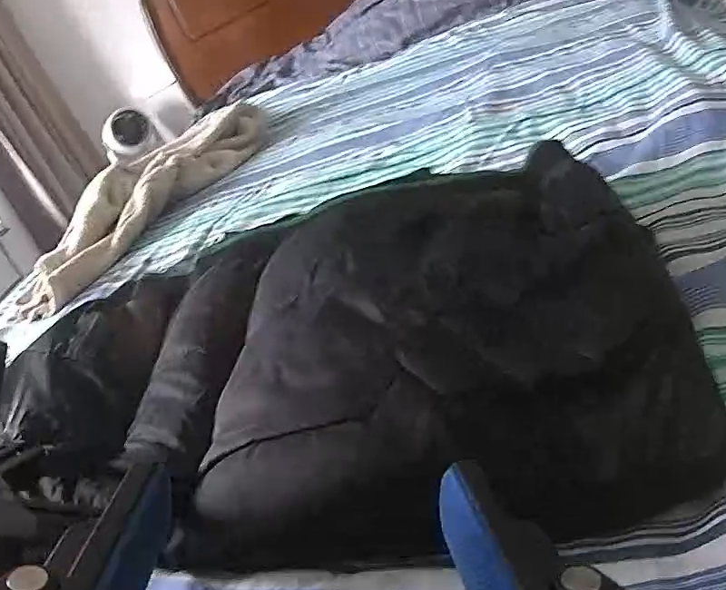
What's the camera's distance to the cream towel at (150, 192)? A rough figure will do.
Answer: 91 cm
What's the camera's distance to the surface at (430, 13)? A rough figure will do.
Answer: 137 cm
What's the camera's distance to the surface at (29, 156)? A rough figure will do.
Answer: 209 cm
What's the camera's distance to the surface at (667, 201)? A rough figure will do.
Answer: 36 cm
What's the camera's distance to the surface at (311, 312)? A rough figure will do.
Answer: 32 cm
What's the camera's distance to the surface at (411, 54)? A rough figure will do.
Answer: 118 cm
